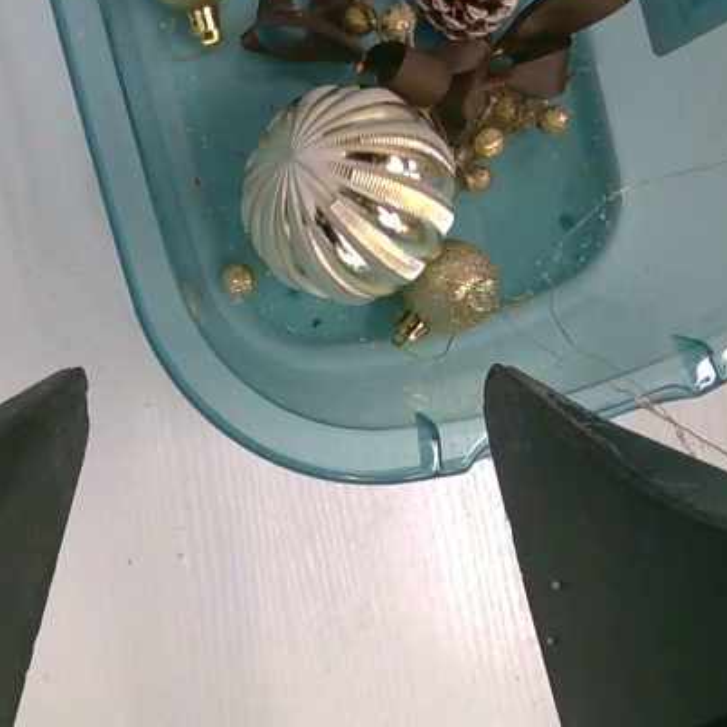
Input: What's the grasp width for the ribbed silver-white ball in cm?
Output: 7.1cm
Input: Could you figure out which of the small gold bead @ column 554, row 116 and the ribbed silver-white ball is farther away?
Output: The small gold bead
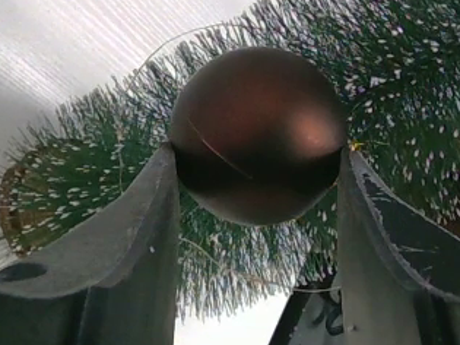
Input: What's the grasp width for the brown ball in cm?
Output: 4.5cm
